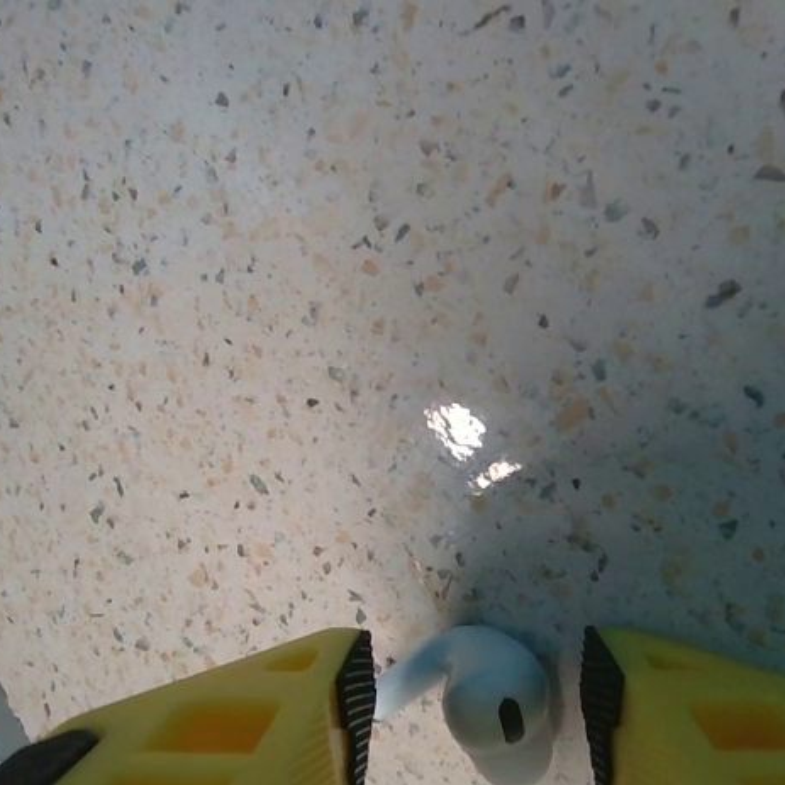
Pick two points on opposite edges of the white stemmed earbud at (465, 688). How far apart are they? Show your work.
Actual span ≈ 2.5 cm
Edge pixels: (408, 657), (552, 737)
Span in the image = √((552 − 408)² + (737 − 657)²) = 165 px
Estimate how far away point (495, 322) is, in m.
0.093
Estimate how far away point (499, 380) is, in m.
0.094
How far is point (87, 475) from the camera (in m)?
0.139
